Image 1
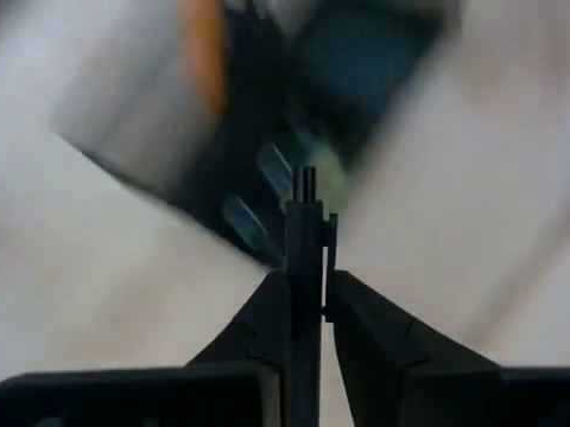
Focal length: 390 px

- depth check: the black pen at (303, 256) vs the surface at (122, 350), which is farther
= surface at (122, 350)
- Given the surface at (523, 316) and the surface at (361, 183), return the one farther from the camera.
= surface at (361, 183)
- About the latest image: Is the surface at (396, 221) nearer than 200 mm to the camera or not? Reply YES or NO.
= NO.
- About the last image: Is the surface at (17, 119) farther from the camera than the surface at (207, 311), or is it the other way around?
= surface at (17, 119)
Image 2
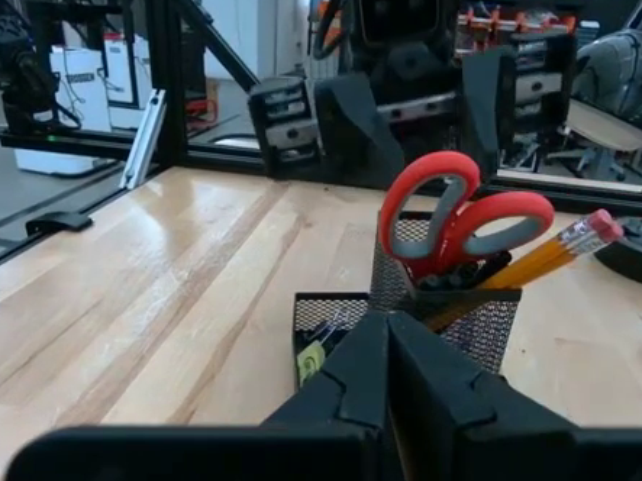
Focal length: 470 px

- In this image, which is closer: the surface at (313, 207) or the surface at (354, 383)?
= surface at (354, 383)
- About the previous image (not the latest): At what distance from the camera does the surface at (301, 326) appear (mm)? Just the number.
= 95
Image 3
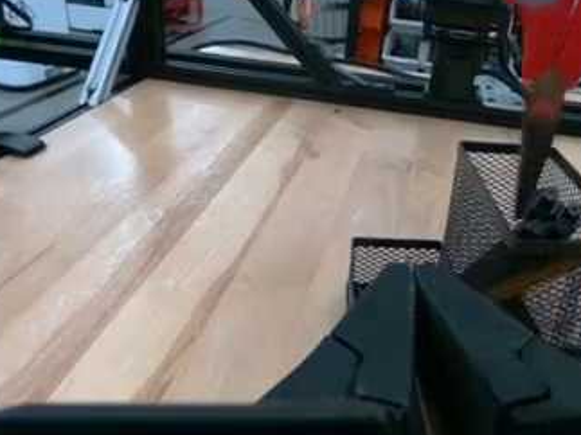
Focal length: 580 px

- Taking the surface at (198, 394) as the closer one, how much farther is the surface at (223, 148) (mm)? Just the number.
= 245
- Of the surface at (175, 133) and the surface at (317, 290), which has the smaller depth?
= surface at (317, 290)
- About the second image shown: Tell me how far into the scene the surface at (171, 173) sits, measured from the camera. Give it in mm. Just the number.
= 648
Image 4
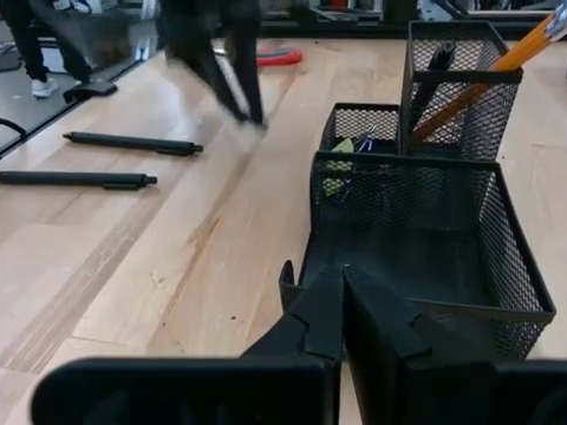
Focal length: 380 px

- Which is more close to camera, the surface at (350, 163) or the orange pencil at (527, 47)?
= orange pencil at (527, 47)
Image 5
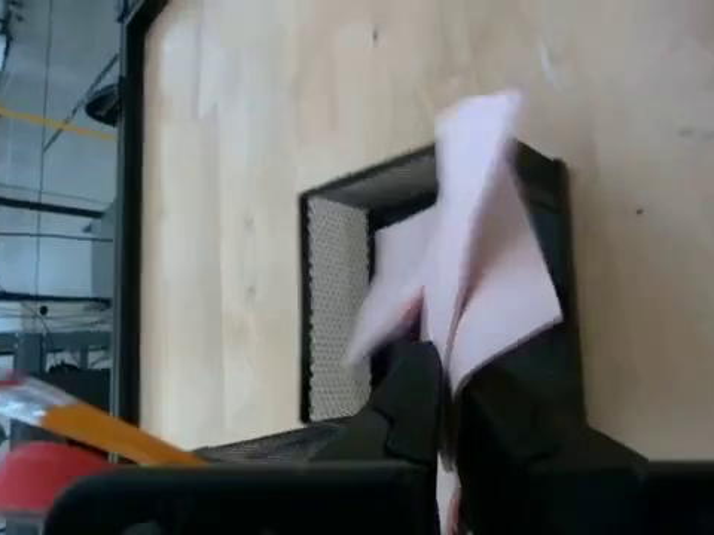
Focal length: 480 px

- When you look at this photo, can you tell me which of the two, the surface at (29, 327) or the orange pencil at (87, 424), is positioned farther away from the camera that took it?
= surface at (29, 327)
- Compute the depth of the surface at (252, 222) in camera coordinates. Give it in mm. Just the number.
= 343
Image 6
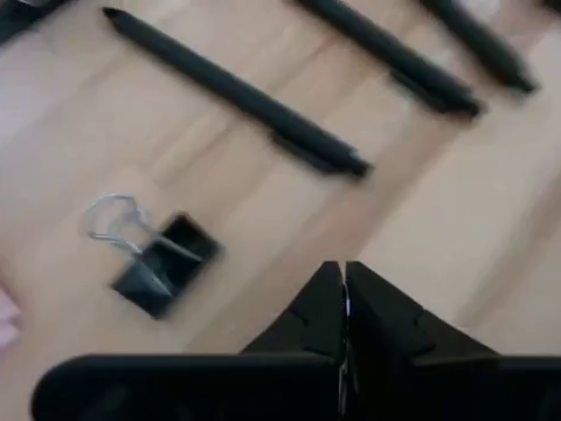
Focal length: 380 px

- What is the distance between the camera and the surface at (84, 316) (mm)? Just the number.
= 125
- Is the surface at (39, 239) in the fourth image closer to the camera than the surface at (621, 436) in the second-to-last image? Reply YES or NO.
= NO.
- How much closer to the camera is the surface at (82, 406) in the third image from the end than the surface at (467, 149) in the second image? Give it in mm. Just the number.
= 184
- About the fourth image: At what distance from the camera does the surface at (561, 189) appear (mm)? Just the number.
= 264
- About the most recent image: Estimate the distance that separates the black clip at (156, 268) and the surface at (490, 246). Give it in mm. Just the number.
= 113
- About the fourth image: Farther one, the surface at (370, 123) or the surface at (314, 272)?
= surface at (370, 123)
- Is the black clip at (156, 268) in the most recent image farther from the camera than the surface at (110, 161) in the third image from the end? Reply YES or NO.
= NO.
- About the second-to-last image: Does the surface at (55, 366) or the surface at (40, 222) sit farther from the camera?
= surface at (40, 222)
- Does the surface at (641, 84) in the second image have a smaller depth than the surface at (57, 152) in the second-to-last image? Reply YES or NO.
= YES.
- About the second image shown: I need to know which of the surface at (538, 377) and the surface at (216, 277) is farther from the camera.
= surface at (216, 277)
